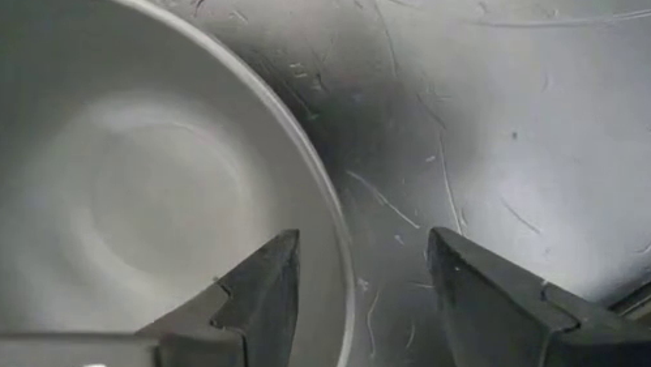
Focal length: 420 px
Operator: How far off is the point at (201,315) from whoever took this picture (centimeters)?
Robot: 6.3 centimeters
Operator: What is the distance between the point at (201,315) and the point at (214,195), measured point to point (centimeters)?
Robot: 10.9 centimeters
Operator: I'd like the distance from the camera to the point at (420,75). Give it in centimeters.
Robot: 15.6 centimeters
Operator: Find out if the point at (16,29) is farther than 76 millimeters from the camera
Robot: Yes
